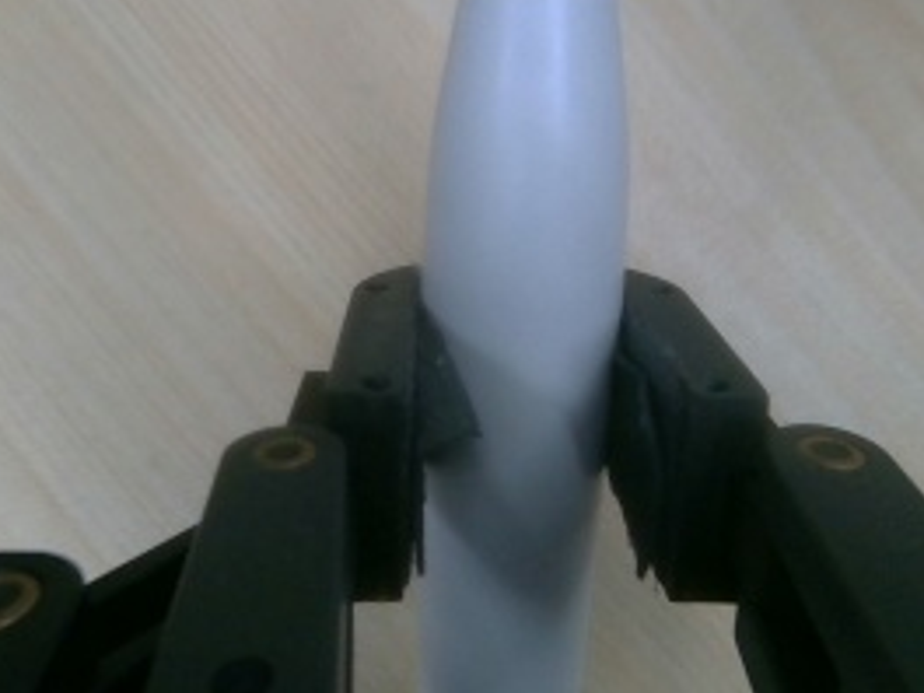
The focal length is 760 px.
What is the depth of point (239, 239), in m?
0.15
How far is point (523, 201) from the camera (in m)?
0.08
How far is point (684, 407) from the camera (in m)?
0.07
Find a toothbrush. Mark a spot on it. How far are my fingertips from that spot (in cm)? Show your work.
Where the fingertips would meet: pixel (499, 320), depth ≈ 11.2 cm
Toothbrush: pixel (526, 211), depth ≈ 8.1 cm
Ahead = object depth - fingertip depth = 8.1 - 11.2 = -3.1 cm
Right of the fingertips ≈ 0.0 cm
Down from the fingertips ≈ -1.3 cm
Distance = √(ahead² + right² + down²) = √((-3.1)² + 0.0² + (-1.3)²) = 3.4 cm
